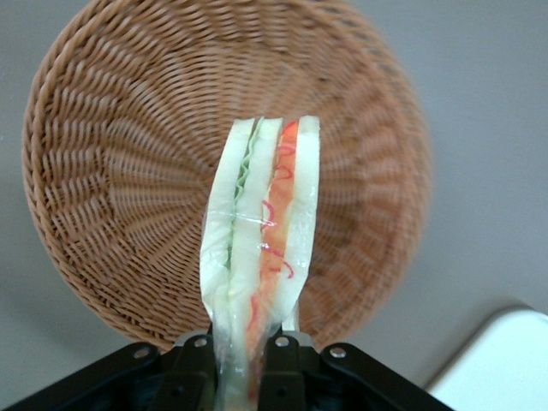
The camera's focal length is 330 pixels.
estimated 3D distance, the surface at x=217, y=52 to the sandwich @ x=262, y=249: 182 millimetres.
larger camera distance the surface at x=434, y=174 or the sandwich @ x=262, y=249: The surface at x=434, y=174.
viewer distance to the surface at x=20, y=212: 312 millimetres.
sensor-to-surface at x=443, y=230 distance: 286 millimetres.
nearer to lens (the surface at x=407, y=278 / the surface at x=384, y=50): The surface at x=384, y=50.
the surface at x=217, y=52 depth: 252 millimetres.
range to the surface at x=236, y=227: 142 millimetres.
